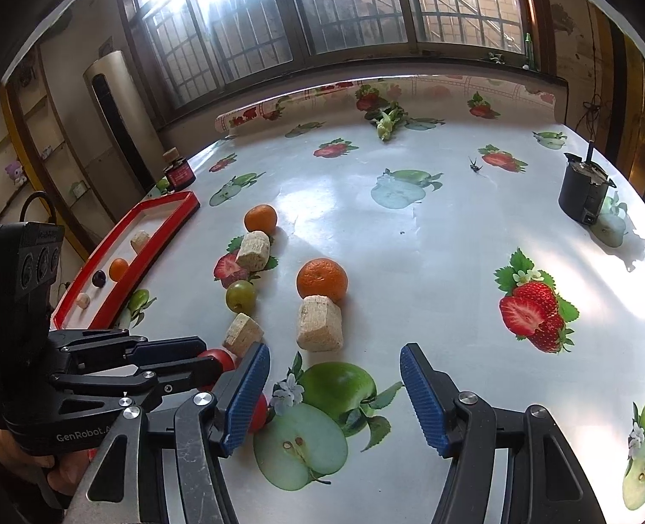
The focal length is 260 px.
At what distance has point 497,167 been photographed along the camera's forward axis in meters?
0.277

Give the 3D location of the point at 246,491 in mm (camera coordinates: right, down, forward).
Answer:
(-48, 137, 107)

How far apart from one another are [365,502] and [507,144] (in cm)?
49.1

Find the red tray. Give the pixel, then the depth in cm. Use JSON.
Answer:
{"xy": [127, 276], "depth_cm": 26.6}

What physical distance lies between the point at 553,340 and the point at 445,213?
157mm

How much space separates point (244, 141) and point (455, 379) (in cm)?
67.5

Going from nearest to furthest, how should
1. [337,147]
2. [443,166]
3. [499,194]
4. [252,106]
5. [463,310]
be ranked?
[463,310] → [499,194] → [443,166] → [337,147] → [252,106]

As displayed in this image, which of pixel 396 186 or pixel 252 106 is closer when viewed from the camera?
pixel 396 186

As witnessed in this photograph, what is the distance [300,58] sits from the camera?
118.0cm

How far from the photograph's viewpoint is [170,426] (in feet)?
0.203

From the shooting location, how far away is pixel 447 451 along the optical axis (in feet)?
0.185

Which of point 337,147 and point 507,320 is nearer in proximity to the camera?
point 507,320

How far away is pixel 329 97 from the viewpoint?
1.711 ft

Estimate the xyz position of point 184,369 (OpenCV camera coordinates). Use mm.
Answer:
(-82, 61, 128)

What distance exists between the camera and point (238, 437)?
2.73 inches

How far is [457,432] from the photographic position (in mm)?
60

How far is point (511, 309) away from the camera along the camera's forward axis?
148 millimetres

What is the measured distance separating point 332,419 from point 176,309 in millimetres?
189
